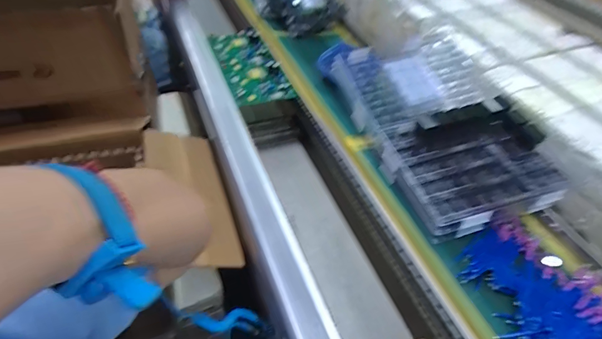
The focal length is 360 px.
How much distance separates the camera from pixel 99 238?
14.5cm

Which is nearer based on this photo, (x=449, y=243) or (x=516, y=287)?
(x=516, y=287)

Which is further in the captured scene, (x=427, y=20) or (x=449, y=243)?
(x=427, y=20)

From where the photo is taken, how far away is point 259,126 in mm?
736

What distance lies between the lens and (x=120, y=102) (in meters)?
0.674

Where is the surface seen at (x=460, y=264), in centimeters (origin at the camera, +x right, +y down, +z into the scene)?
(19.2, 11.3, 42.8)

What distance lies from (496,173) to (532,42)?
16.74 inches

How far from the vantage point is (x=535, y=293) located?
0.399m

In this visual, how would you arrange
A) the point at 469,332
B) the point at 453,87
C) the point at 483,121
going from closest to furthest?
the point at 469,332 < the point at 483,121 < the point at 453,87

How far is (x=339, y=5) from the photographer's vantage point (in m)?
0.859

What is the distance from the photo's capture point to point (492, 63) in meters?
0.671

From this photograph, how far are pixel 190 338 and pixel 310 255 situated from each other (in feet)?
1.082

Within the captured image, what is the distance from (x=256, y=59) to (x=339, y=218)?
393 millimetres

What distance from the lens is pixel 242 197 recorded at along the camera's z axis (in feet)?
1.639

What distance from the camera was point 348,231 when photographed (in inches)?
22.68

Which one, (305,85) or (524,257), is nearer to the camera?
(524,257)

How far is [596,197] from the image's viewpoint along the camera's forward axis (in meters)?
0.514

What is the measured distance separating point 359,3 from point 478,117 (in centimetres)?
65.2

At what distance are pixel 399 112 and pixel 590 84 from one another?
35.9cm

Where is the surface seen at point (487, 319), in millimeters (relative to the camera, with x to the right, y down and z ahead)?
(200, 161, 382)

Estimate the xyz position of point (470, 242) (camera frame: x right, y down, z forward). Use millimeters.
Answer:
(214, 92, 449)

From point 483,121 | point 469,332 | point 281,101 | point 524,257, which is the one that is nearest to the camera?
point 469,332

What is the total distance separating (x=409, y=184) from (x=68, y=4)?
0.572 metres
